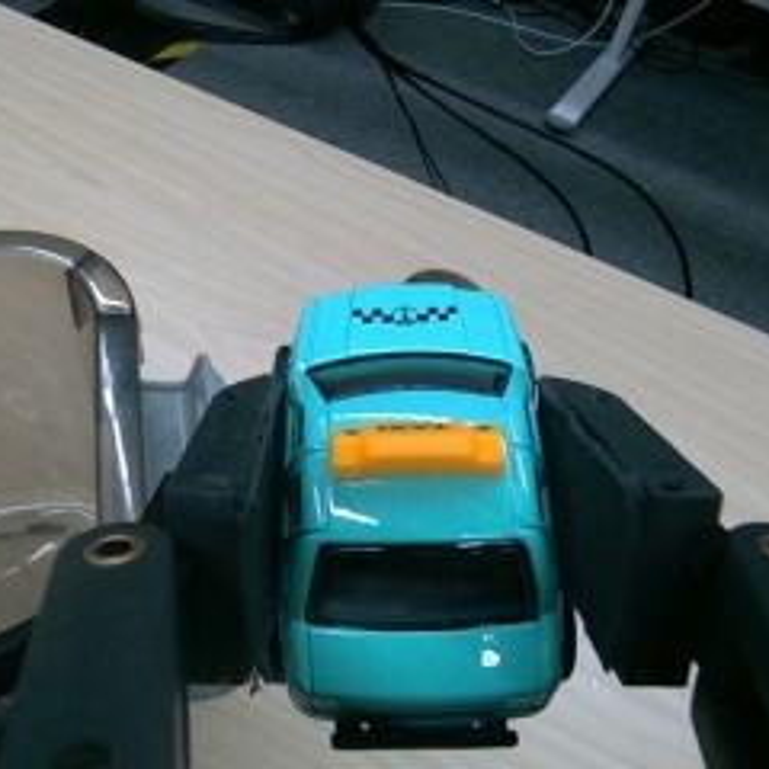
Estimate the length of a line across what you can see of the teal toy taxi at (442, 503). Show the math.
True span ≈ 3.0 cm
Edge pixels: (283, 503), (549, 503)
Span in the image = 549 − 283 = 266 px
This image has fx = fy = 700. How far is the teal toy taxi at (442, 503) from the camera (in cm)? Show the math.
Distance from the camera = focal length × true span / span in the image = 700 × 3.0 / 266 = 7.9 cm
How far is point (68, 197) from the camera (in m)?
0.392
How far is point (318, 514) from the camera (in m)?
0.078
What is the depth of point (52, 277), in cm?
19.3
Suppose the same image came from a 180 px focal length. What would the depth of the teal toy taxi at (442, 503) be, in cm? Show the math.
Distance from the camera = focal length × true span / span in the image = 180 × 3.0 / 266 = 2.0 cm
